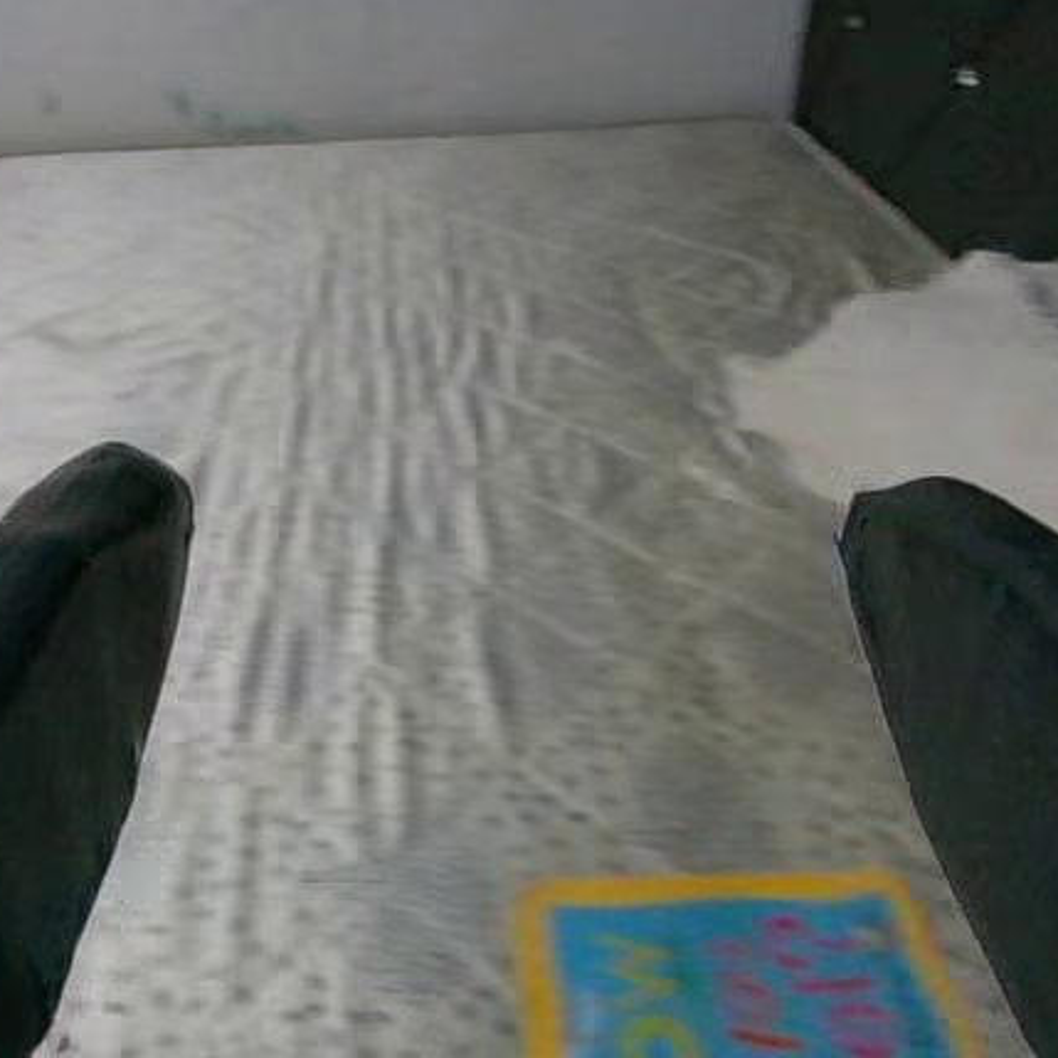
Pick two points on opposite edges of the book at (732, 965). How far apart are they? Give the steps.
Actual size: about 19.2 cm
Endpoints: (519, 965), (945, 965)
Size in the image = 945 - 519 = 426 px
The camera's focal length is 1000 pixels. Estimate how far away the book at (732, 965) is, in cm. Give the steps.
Distance from the camera = focal length * actual size / size in the image = 1000 * 19.2 / 426 = 45.1 cm
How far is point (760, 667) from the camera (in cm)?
59.9
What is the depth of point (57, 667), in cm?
6.8
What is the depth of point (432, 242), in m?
1.12
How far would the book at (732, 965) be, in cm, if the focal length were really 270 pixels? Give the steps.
Distance from the camera = focal length * actual size / size in the image = 270 * 19.2 / 426 = 12.2 cm
